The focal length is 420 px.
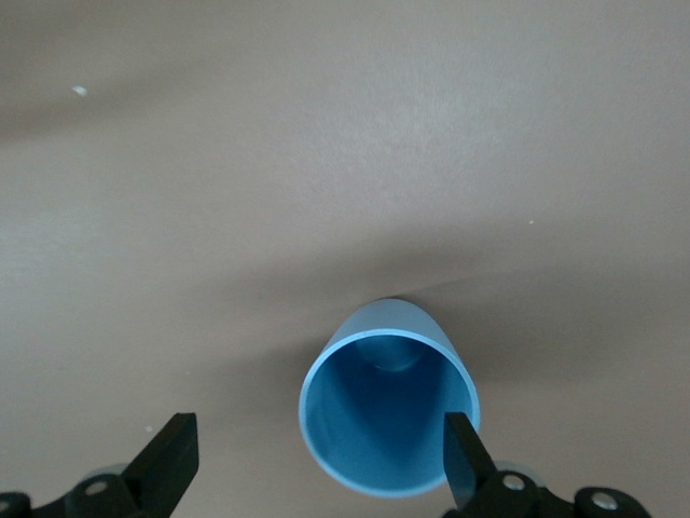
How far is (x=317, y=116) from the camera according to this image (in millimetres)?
267

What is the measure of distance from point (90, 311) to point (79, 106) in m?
0.15

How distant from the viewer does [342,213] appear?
0.908 feet

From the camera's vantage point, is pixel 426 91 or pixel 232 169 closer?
pixel 426 91

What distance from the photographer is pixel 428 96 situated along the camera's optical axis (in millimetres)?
258

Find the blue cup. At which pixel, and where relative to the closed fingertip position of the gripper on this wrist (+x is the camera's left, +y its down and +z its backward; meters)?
(389, 409), offset (-0.036, 0.028, -0.094)

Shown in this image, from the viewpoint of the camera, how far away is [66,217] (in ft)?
0.98

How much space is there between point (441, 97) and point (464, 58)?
2.6cm

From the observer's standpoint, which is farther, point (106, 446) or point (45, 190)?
point (106, 446)

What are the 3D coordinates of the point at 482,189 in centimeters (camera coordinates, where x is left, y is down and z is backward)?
(-8.5, -4.7, -26.5)

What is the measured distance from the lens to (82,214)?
296 millimetres

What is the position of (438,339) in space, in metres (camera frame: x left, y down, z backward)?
(-0.041, 0.035, -0.193)

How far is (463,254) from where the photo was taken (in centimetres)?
27.3

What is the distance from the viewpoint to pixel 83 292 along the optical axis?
30.7cm

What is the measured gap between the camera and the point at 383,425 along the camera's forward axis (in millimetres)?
246

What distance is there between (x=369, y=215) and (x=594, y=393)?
19.4cm

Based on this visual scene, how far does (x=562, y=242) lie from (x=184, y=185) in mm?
252
